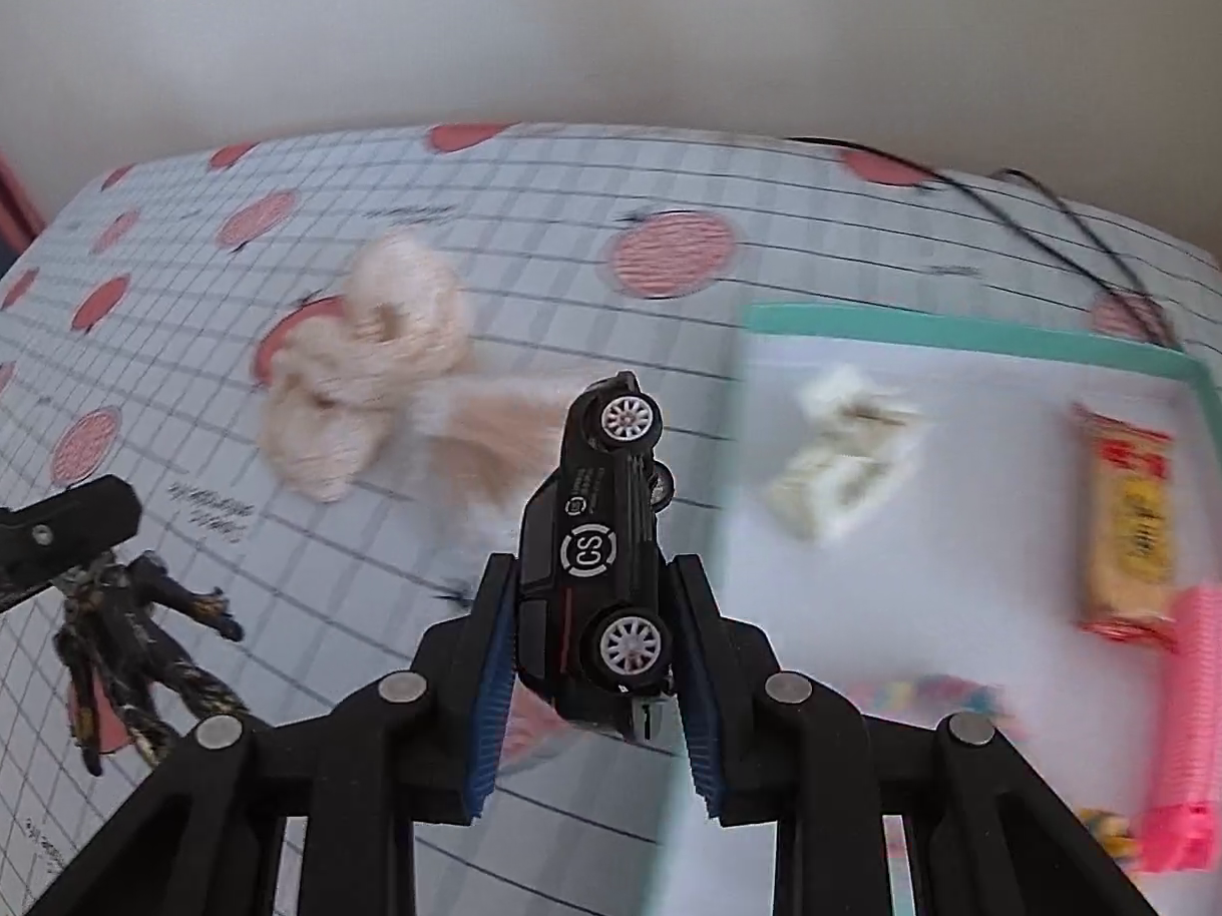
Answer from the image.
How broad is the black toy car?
About 0.026 m.
